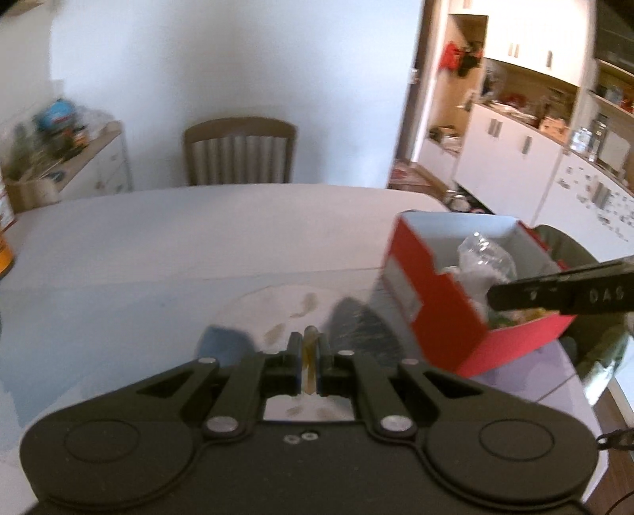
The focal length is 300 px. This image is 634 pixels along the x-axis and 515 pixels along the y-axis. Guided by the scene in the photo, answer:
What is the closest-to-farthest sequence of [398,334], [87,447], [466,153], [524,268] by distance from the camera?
[87,447] < [398,334] < [524,268] < [466,153]

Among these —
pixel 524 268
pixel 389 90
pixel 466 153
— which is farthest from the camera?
pixel 466 153

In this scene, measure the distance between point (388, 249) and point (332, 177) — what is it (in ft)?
3.522

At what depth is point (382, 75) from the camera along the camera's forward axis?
1.098 metres

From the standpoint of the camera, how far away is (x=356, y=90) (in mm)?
1131

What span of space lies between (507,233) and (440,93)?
9.332ft

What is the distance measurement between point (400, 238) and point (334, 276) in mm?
112

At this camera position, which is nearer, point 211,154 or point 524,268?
point 524,268

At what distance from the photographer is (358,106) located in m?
1.183

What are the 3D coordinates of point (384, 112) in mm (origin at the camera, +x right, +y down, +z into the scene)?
(344, -743, 1226)

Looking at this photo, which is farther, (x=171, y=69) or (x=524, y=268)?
(x=171, y=69)

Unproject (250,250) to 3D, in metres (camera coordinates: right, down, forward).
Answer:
(-0.097, -0.030, 0.462)

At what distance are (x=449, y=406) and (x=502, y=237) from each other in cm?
52.0

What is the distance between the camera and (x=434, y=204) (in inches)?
26.63

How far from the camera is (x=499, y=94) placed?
1910 millimetres

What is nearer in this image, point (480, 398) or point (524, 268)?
point (480, 398)

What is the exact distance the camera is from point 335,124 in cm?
122.5

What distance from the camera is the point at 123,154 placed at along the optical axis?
1.013 meters

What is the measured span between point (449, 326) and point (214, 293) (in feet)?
0.979

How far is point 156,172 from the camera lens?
114.7 cm

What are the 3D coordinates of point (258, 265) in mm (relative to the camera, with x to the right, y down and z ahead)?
(-79, -7, 438)

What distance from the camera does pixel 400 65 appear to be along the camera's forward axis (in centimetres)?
107.2

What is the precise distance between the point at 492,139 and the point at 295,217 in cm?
223.4
